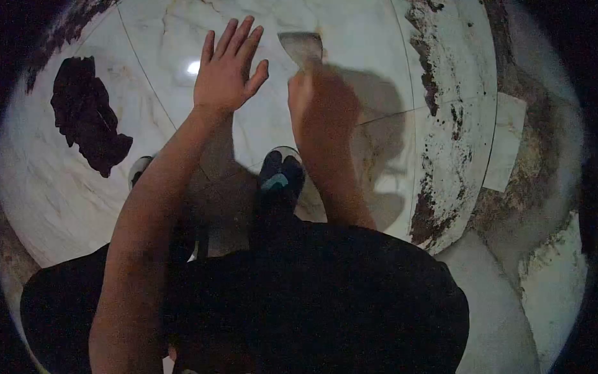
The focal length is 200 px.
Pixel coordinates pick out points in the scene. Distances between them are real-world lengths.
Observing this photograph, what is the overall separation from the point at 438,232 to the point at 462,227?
0.784 ft

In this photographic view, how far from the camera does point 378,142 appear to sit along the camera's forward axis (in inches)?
16.64

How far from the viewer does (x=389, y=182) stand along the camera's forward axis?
1.645ft

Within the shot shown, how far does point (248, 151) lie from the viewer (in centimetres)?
38.2

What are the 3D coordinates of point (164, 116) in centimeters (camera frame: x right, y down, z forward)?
(-25.0, -14.0, 29.0)

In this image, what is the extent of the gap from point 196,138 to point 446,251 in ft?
4.042

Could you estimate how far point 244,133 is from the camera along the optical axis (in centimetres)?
36.4

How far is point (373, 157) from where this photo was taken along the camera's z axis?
44.3 centimetres

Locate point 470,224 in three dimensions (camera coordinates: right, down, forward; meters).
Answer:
(0.977, 0.179, 0.786)

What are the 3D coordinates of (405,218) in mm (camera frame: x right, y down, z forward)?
(375, 103, 615)

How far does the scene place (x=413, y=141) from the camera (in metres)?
0.443

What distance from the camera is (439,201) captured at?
606 millimetres

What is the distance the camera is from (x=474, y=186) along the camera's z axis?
623mm

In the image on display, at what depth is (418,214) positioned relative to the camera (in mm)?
619
